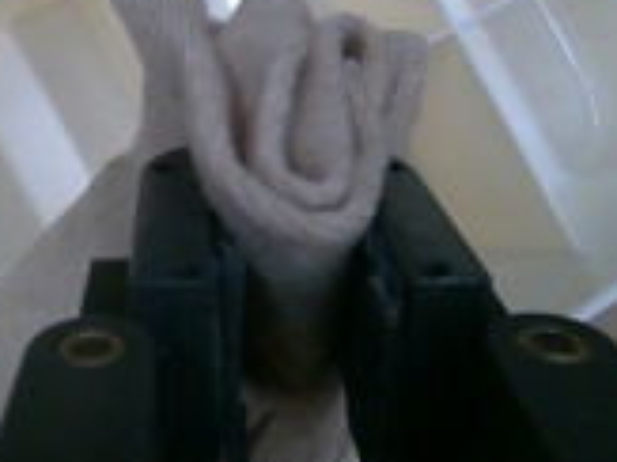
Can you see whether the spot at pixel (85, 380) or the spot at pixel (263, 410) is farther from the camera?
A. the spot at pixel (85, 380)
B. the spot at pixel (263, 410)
B
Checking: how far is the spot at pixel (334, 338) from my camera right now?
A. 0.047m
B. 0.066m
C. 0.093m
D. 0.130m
C
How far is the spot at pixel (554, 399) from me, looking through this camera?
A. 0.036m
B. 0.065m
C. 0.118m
B
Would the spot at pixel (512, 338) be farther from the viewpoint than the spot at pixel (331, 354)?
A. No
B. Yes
A
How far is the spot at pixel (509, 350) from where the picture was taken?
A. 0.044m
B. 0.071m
B
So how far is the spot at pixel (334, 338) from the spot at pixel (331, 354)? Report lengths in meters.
0.003m
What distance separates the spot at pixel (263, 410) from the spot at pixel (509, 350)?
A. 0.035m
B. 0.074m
A
